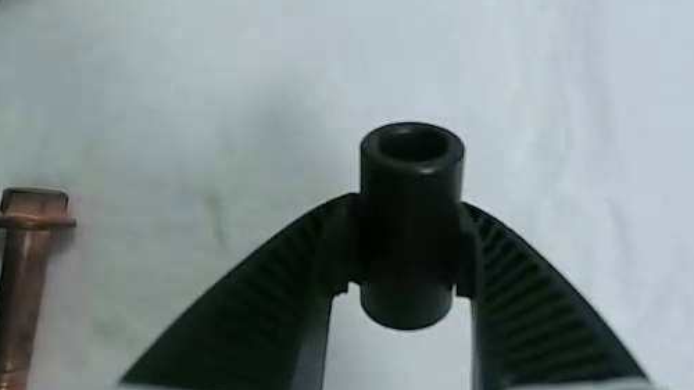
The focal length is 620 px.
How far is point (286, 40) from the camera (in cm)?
17.9
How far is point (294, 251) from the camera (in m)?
0.112
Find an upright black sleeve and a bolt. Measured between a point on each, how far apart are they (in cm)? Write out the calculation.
Upright black sleeve: at (411, 197), depth ≈ 11.7 cm
Bolt: at (20, 310), depth ≈ 16.1 cm
Offset across the image ≈ 10.7 cm
Depth offset = 16.1 - 11.7 = 4.4 cm
Straight-line distance = √(offset across the image² + depth offset²) = √(10.7² + 4.4²) = 11.6 cm
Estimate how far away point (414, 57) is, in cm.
17.9
